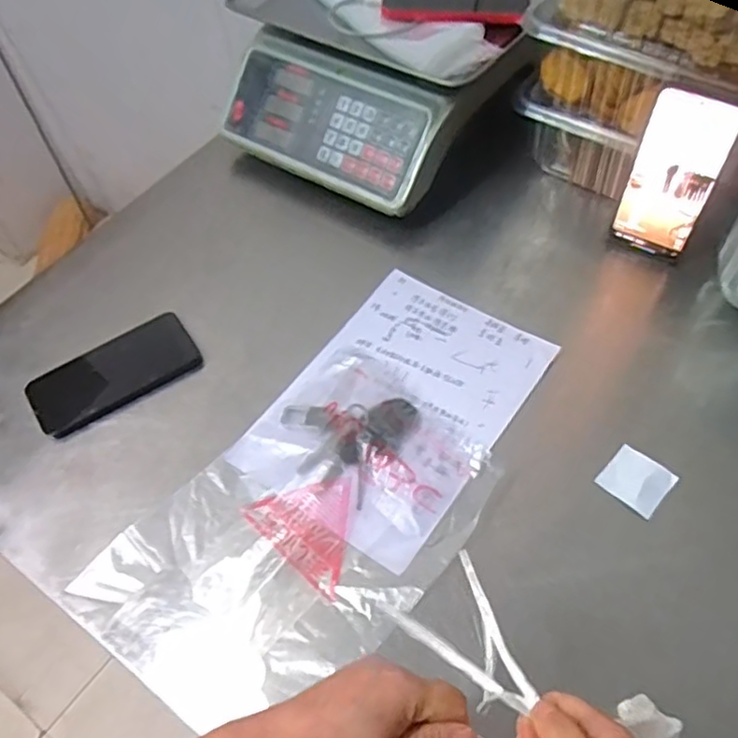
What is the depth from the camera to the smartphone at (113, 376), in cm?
63.1
